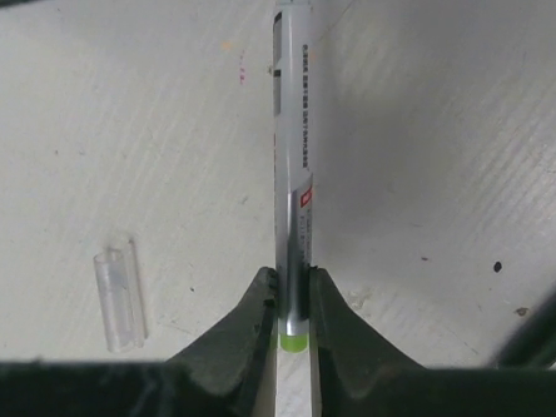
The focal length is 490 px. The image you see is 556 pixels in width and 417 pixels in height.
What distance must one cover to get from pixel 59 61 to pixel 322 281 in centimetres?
11.9

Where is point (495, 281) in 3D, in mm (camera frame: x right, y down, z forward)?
(69, 23, 151)

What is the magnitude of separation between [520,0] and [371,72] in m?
0.043

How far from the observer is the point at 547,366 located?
0.145 m

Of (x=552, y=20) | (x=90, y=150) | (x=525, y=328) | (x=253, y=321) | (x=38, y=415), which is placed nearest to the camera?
(x=38, y=415)

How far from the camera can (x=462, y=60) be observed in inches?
5.30

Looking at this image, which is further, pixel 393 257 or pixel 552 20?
pixel 393 257

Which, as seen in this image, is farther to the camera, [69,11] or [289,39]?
[69,11]

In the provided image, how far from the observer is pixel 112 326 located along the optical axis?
198 millimetres

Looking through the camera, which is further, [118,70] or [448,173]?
[118,70]

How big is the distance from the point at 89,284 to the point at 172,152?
71 millimetres

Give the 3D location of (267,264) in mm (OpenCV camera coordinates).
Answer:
(-4, 20, 173)

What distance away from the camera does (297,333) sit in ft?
0.471

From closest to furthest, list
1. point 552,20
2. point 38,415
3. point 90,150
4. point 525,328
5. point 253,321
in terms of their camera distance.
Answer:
1. point 38,415
2. point 253,321
3. point 552,20
4. point 525,328
5. point 90,150

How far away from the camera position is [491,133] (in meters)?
0.138

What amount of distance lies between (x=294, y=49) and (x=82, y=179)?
0.104 meters

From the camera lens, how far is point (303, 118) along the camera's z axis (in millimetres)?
125

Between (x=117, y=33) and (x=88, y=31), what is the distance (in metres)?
0.011

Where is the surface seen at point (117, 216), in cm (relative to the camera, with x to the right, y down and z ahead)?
(-6.0, 0.3, 18.4)

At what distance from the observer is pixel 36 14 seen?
16.8cm

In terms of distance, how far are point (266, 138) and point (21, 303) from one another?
13.6 centimetres

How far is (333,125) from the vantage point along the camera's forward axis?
15.1 centimetres

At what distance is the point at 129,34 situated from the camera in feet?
0.527
